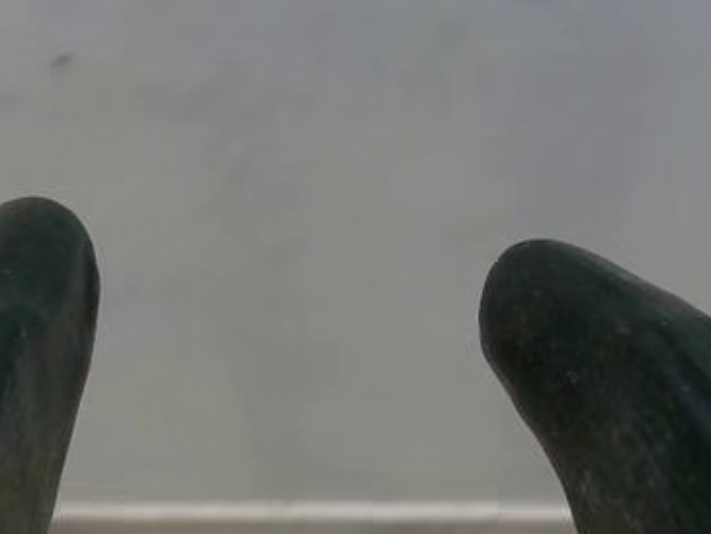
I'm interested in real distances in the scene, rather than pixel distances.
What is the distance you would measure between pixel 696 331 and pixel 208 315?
2.398 ft

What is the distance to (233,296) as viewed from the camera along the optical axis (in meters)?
0.780

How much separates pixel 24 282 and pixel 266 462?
84.5cm

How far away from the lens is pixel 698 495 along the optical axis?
0.068 meters

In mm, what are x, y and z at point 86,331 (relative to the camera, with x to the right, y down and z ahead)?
(-33, 8, 95)

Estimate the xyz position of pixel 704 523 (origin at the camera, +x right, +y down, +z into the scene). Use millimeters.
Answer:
(27, 20, 68)

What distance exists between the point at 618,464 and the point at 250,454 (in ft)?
2.752

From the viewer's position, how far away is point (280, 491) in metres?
0.917

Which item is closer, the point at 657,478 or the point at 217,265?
the point at 657,478

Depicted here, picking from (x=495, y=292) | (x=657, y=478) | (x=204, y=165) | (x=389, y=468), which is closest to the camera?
(x=657, y=478)

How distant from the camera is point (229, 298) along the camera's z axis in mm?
781

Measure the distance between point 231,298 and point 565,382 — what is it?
0.707 meters

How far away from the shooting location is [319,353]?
2.661 feet

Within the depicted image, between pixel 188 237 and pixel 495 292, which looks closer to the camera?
pixel 495 292

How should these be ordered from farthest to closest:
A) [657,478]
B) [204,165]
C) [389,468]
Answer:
[389,468] > [204,165] > [657,478]

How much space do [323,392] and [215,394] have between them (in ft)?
0.372

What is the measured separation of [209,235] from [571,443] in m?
0.690

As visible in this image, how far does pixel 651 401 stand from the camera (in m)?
0.076

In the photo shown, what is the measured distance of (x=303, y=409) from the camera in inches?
33.35

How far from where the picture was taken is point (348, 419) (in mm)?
855

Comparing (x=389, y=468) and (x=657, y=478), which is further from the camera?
(x=389, y=468)

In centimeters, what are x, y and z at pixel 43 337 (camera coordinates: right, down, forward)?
(-3.0, 0.7, 7.3)

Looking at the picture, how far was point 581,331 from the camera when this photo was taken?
0.281 feet
